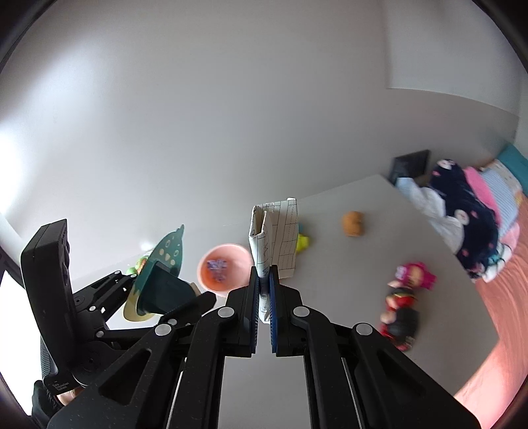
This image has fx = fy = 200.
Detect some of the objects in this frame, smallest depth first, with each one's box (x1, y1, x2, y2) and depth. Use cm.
toy figurine: [380, 262, 436, 351], 18.5 cm
pink bowl: [197, 244, 253, 297], 32.2 cm
brown toy: [342, 212, 364, 237], 33.1 cm
yellow toy: [296, 233, 310, 253], 34.2 cm

